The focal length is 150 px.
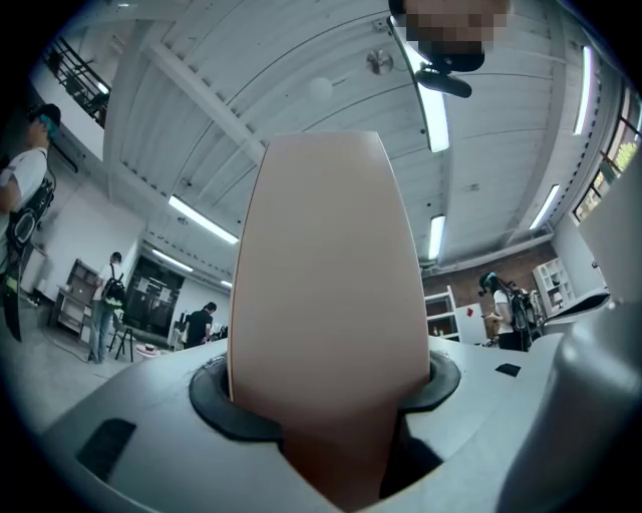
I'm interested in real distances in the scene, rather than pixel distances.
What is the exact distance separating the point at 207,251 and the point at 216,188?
7.462ft

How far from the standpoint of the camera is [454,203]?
178.9cm

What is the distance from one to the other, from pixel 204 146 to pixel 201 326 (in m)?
2.695

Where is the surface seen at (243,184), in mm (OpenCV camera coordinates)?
(-1134, -995, 1844)

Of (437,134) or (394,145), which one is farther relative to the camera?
(394,145)

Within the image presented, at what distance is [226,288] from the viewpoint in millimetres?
5038

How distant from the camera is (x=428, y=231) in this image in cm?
259.3

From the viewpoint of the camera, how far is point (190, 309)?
13.565 ft

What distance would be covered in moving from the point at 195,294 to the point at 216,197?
4496 mm

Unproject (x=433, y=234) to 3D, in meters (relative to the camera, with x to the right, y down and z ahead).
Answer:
(1.682, -0.328, 2.034)

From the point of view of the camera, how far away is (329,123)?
1243 millimetres

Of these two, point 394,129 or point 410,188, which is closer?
point 394,129

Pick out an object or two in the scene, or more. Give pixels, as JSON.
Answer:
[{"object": "board", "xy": [326, 292]}]

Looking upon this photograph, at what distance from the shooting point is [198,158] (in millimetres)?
1413

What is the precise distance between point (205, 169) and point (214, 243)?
6.486 feet

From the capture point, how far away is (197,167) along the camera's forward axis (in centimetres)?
151.6

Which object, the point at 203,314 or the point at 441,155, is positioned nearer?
the point at 441,155

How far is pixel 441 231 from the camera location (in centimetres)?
195.6
